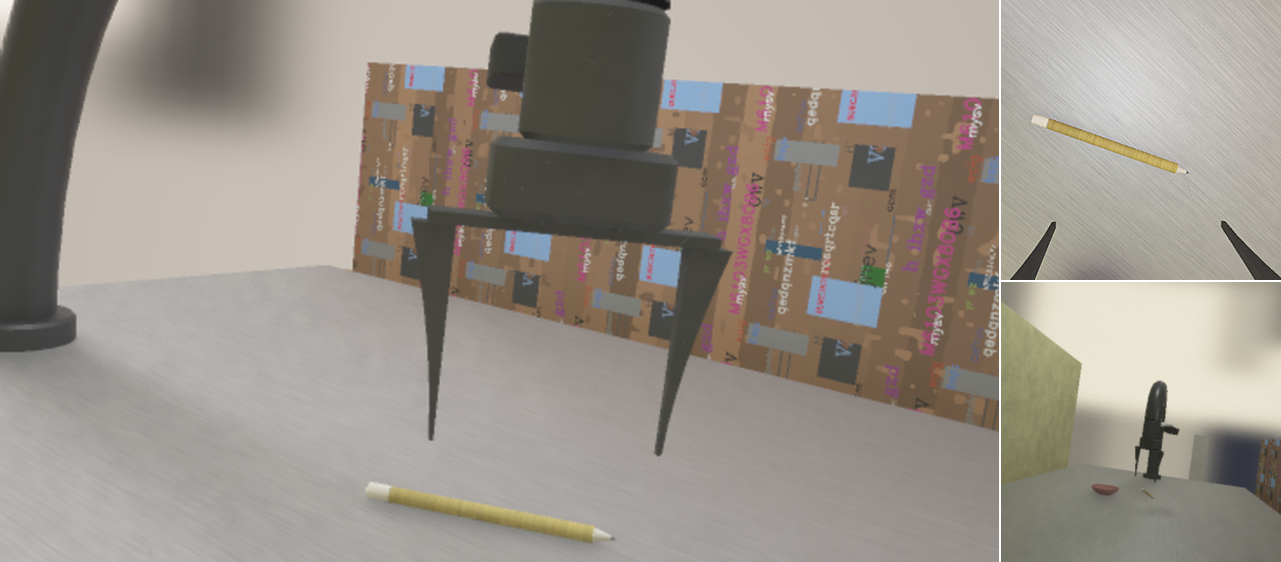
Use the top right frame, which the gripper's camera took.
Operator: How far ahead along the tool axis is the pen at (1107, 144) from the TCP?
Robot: Roughly 4.8 centimetres
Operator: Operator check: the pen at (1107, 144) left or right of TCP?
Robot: Left
